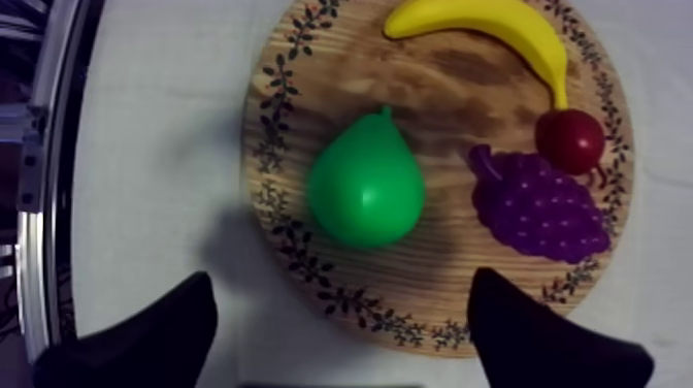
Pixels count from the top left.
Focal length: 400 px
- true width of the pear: 6.1 centimeters
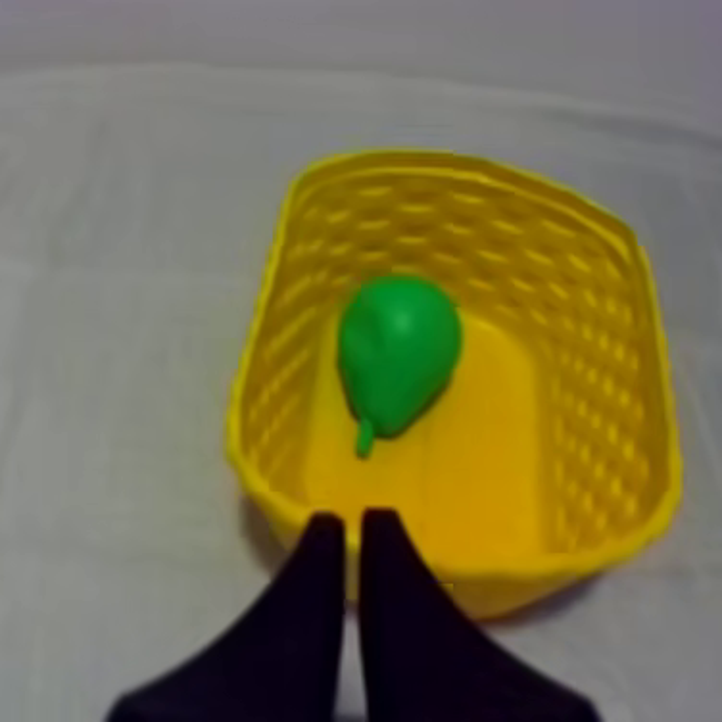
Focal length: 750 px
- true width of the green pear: 5.9 centimeters
